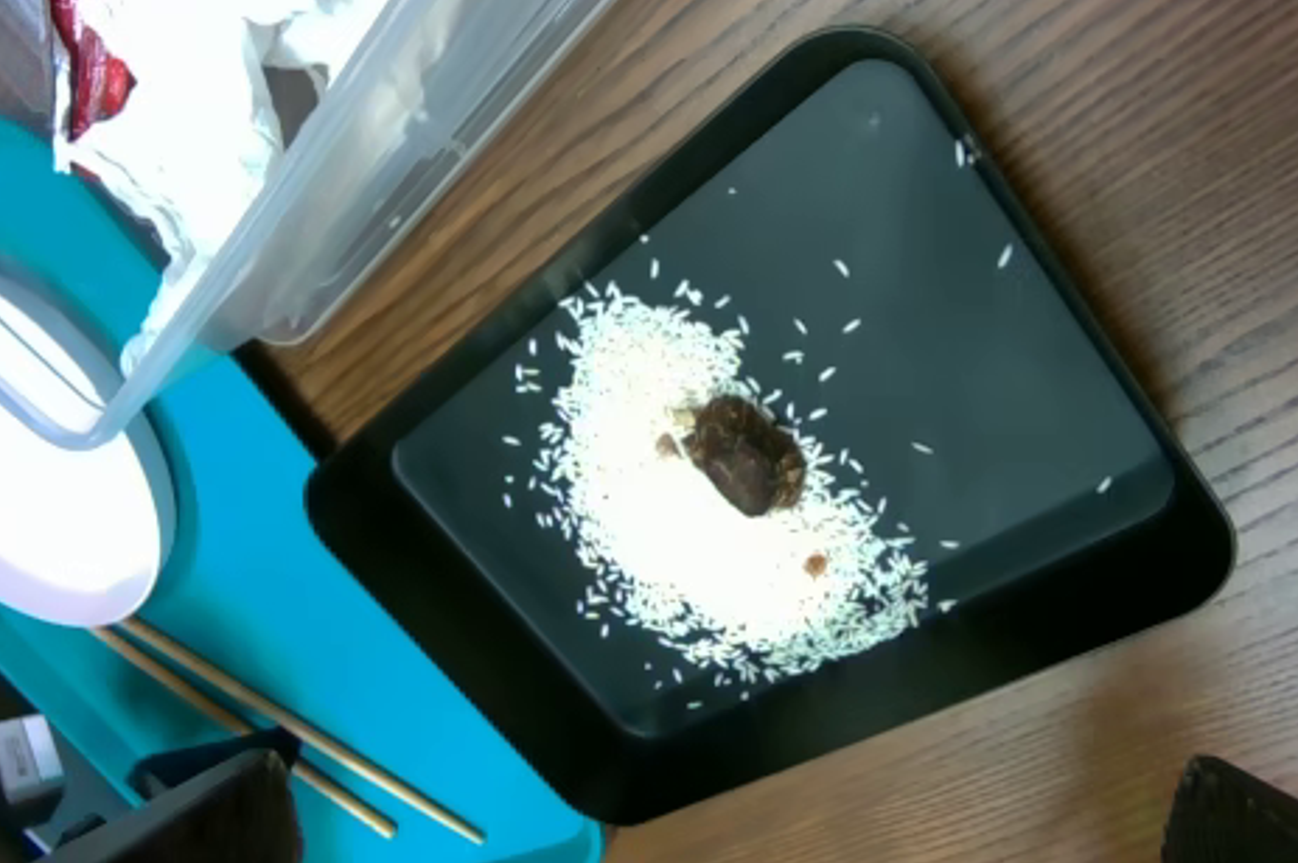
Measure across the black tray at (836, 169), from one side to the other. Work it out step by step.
Real size ≈ 19.7 cm
Opposite edges: (581, 234), (902, 721)
Size in pixels = √((902 - 581)² + (721 - 234)²) = 583 px
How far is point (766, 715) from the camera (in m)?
0.359
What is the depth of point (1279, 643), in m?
0.294
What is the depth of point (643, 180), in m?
0.257
